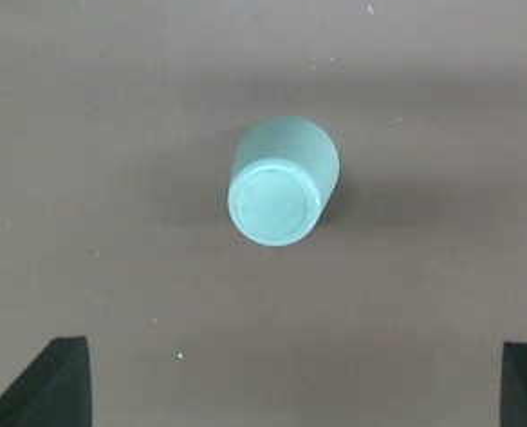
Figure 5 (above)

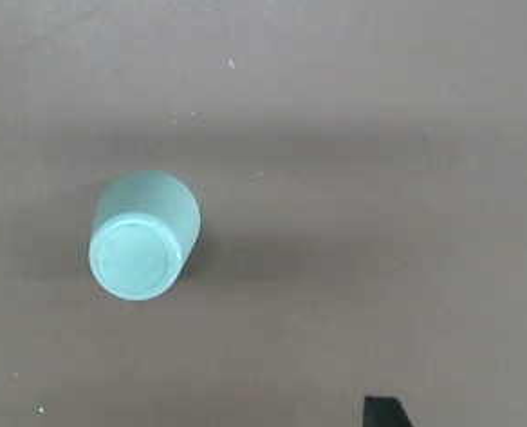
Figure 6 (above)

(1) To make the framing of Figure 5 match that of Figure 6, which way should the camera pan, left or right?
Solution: right
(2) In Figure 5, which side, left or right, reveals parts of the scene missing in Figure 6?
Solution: left
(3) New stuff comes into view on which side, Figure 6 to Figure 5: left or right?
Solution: left
